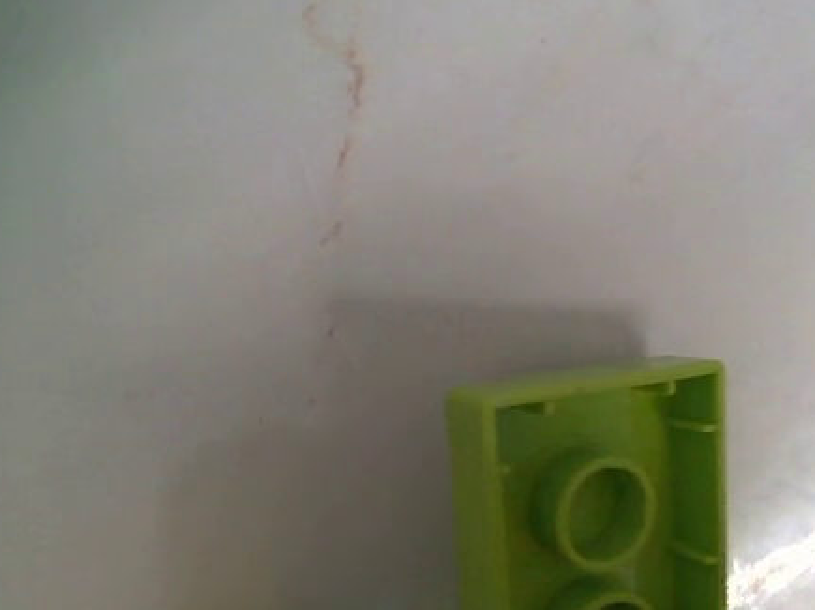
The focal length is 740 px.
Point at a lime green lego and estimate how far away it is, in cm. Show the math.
Pixel: (591, 489)
Edges: (464, 602), (724, 596)
Apparent size = √((724 - 464)² + (602 - 596)²) = 260 px
Actual size ≈ 3.1 cm
Depth = focal length · actual size / apparent size = 740 · 3.1 / 260 = 8.8 cm
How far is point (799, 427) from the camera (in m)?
0.098
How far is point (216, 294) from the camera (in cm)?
9.1
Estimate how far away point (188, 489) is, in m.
0.095
